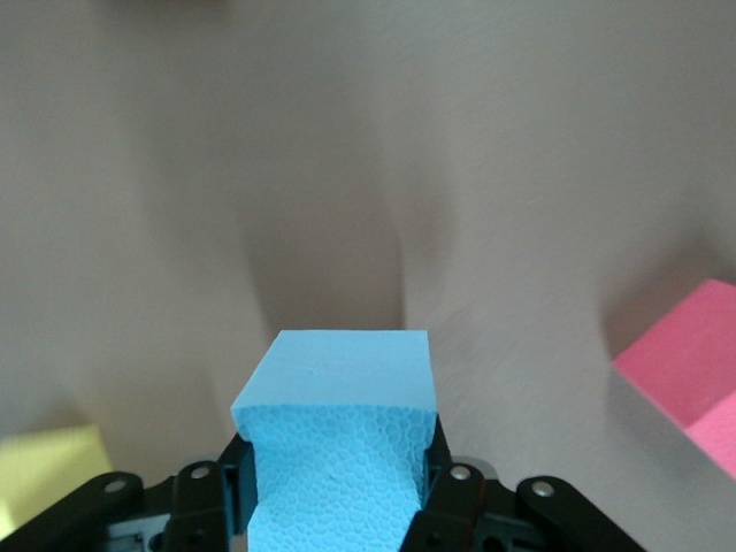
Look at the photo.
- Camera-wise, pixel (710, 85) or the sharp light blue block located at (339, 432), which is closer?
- The sharp light blue block located at (339, 432) sits closer.
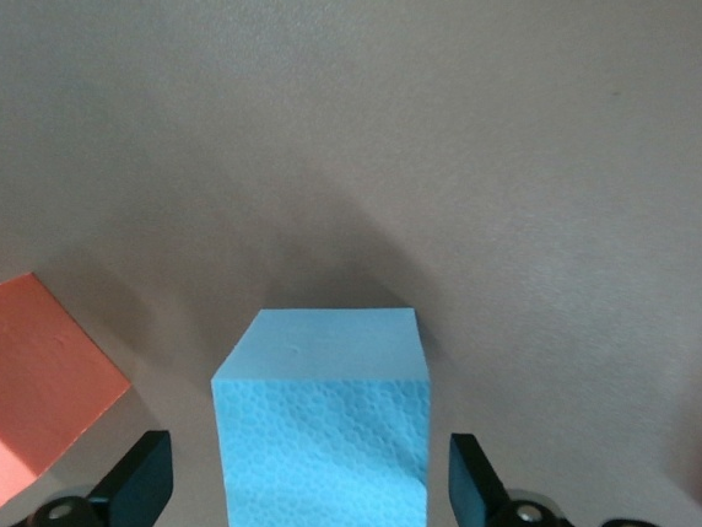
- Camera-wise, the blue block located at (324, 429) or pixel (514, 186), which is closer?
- The blue block located at (324, 429) sits closer.
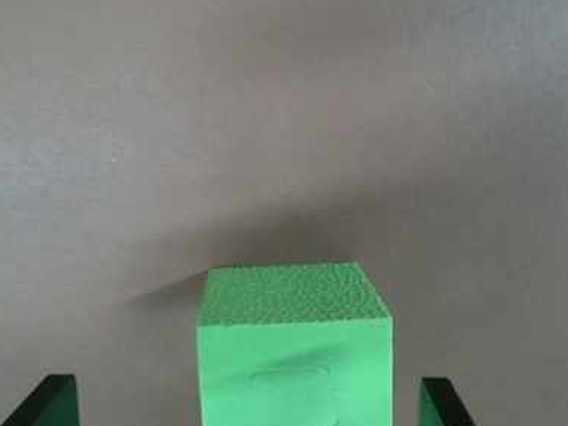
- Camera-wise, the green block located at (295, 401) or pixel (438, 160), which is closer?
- The green block located at (295, 401) sits closer.
